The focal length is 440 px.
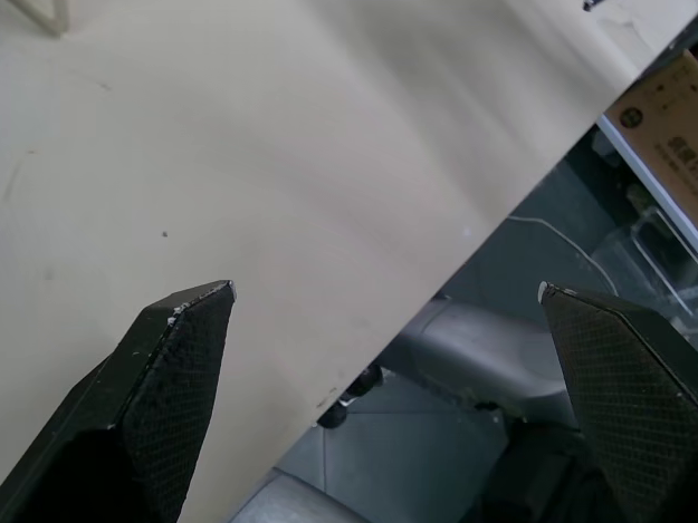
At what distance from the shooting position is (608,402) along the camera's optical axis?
0.250 ft

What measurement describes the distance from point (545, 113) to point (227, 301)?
266mm

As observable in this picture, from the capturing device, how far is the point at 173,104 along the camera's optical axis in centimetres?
16.2

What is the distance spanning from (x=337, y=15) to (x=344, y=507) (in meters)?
0.32

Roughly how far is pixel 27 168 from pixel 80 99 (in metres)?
0.03

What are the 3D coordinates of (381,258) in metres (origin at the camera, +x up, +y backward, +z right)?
(0.002, -0.181, 0.013)

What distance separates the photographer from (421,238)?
196 millimetres

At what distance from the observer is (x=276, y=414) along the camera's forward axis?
138mm

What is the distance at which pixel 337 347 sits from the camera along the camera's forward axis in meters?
0.16

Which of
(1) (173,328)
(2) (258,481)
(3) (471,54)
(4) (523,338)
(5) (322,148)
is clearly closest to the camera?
(1) (173,328)

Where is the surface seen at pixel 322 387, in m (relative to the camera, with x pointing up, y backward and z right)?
(-0.042, -0.149, -0.009)

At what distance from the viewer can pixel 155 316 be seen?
0.07m

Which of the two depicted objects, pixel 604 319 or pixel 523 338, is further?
pixel 523 338

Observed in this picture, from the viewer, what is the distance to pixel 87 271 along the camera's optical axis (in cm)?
12.8

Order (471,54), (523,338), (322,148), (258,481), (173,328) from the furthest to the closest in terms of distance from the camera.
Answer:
(523,338)
(471,54)
(322,148)
(258,481)
(173,328)

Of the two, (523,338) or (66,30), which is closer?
(66,30)

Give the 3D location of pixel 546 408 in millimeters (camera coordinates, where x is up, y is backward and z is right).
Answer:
(-121, -361, 162)

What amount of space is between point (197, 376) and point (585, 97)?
0.34 metres

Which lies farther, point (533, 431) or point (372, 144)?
point (533, 431)

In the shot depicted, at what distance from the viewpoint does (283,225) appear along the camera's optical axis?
16.5 centimetres

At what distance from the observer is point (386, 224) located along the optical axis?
7.47 inches

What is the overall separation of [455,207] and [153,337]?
0.17 metres

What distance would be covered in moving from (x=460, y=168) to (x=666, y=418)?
179mm
